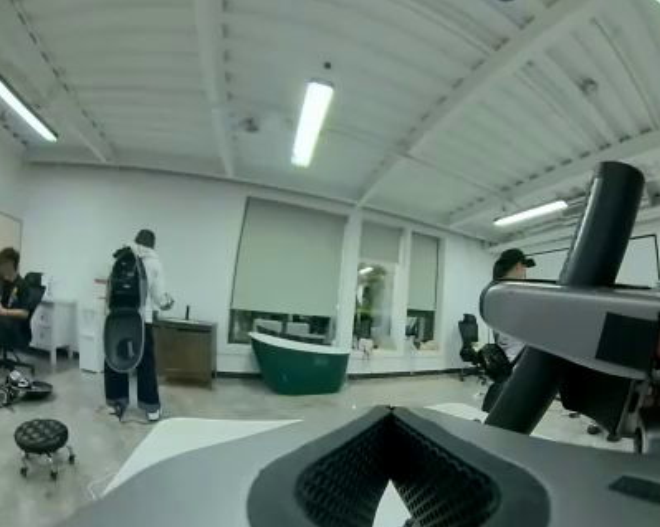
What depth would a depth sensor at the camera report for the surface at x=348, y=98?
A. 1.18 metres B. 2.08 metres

B

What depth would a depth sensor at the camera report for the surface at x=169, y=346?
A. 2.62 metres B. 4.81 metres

A

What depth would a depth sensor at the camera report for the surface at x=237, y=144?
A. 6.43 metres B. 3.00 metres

B

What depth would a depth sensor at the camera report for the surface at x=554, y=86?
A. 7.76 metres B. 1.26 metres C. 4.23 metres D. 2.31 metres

B

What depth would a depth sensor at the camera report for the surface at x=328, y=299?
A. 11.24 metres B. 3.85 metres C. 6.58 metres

B

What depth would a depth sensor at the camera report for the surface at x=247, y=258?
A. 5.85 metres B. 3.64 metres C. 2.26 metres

B

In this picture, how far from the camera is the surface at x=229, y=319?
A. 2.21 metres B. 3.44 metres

B

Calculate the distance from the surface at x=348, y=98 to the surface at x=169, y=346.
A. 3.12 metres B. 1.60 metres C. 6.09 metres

A

